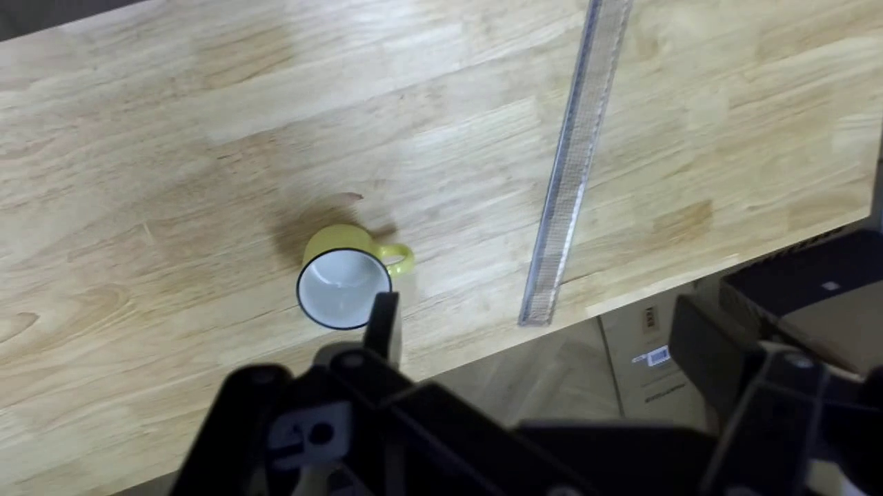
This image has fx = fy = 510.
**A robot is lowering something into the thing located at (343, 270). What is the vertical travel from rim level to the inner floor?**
3.1 inches.

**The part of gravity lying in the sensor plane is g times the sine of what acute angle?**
27 degrees.

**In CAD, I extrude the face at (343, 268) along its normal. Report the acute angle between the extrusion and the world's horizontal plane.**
85 degrees.

